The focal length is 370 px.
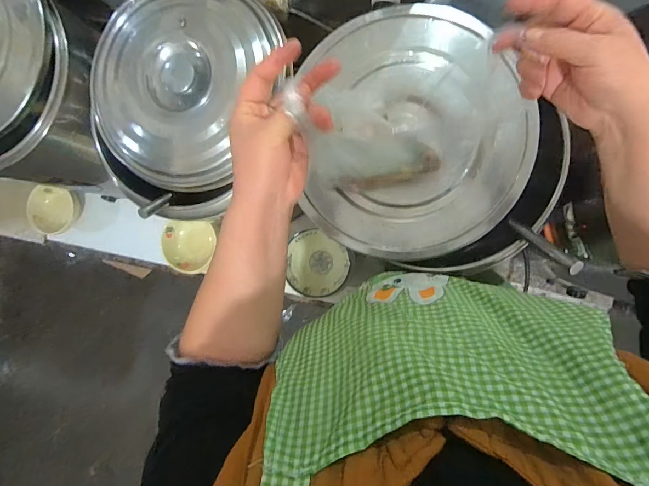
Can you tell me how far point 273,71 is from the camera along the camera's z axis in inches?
12.72

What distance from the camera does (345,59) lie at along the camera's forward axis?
1.807ft

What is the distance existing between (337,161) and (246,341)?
228 mm

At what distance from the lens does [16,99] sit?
0.648 m

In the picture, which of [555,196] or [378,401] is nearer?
[378,401]

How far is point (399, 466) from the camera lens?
7.98 inches

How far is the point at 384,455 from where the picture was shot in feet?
0.691

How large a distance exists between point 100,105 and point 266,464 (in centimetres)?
65.1

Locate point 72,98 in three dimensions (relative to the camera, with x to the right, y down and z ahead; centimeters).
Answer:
(-47.4, -27.2, 68.6)

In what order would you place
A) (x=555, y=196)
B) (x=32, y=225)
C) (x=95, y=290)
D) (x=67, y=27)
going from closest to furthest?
(x=555, y=196), (x=67, y=27), (x=32, y=225), (x=95, y=290)

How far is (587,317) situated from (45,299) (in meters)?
1.895

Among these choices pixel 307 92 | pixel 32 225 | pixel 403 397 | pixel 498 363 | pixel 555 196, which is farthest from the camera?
pixel 32 225

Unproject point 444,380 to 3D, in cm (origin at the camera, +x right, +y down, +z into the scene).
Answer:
(7.2, 8.3, 22.1)

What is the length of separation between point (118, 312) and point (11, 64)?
4.622 feet

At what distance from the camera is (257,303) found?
359 mm

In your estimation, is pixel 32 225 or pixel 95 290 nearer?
pixel 32 225

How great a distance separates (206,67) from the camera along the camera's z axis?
1.944 ft

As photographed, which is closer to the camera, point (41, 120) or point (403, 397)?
point (403, 397)

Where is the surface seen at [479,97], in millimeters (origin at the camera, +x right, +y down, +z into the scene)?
(227, -213, 534)

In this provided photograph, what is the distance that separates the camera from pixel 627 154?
12.83 inches

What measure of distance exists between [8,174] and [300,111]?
69.4 cm

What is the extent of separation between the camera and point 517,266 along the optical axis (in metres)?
0.970

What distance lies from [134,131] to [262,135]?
40.7 cm
